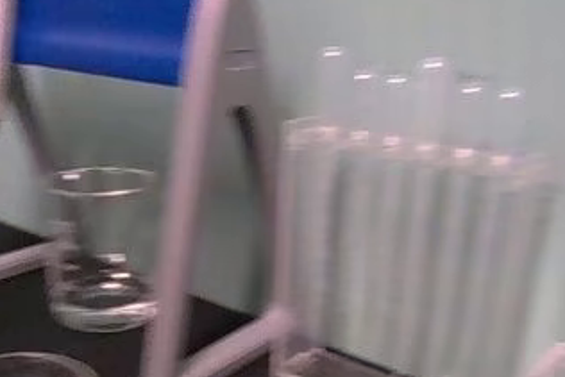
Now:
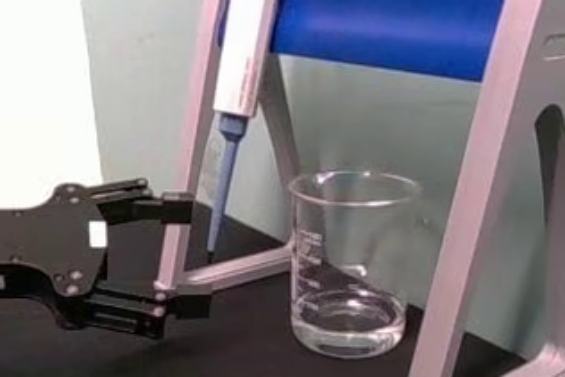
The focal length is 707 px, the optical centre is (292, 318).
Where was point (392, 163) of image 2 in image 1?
[141, 161]
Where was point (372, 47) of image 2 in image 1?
[97, 58]
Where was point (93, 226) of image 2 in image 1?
out of view
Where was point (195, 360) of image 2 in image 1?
out of view
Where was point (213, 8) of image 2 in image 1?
out of view
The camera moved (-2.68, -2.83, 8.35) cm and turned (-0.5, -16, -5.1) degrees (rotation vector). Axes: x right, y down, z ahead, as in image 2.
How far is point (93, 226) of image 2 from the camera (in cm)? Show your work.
Match in image 1: out of view, so can't triangulate
Estimated depth ≈ 36.5 cm
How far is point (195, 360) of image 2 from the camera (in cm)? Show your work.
Match in image 1: out of view, so can't triangulate
Estimated depth ≈ 50.0 cm
